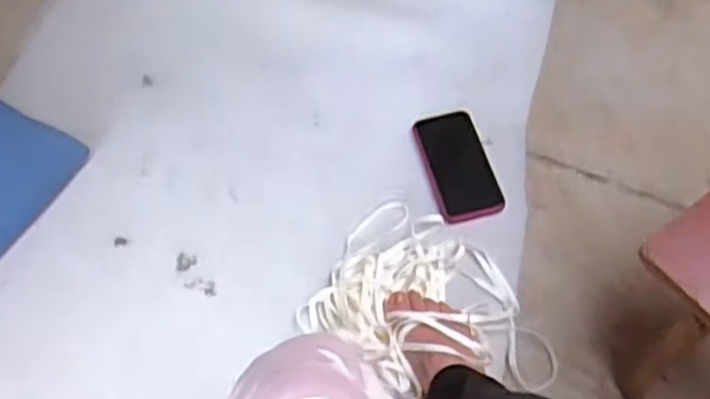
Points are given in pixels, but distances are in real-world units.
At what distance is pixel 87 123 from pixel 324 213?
0.377 meters

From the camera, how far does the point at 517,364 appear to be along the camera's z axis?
81.6cm

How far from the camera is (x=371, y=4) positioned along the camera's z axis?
112.1 cm

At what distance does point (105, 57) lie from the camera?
3.636 ft

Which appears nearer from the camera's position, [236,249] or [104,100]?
[236,249]

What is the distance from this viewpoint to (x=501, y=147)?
38.38 inches

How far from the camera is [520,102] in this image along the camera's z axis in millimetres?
1005

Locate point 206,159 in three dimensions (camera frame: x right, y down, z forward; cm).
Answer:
(-20.3, -5.4, 99.7)

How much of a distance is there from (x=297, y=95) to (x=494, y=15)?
310 mm

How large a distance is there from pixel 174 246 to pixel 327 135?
25.2 centimetres

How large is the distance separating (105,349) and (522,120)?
1.997 ft

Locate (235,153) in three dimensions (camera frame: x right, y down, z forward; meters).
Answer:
(-0.164, -0.063, 1.000)

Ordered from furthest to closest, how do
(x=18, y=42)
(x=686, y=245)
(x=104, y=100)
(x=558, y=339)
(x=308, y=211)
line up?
(x=18, y=42)
(x=104, y=100)
(x=308, y=211)
(x=558, y=339)
(x=686, y=245)

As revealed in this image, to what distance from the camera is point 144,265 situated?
3.019 ft

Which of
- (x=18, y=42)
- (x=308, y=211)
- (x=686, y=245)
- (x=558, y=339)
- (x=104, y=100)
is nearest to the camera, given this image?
(x=686, y=245)

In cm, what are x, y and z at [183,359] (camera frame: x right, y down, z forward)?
(-19.9, 18.5, 84.7)

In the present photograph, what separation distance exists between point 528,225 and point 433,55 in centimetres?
29.6

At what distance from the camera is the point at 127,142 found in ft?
3.335

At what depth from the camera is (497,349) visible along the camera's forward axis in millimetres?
825

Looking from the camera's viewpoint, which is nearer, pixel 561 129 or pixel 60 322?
pixel 60 322

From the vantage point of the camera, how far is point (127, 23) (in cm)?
114.1

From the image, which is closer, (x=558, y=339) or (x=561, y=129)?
(x=558, y=339)

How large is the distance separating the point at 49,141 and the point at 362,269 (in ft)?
1.525
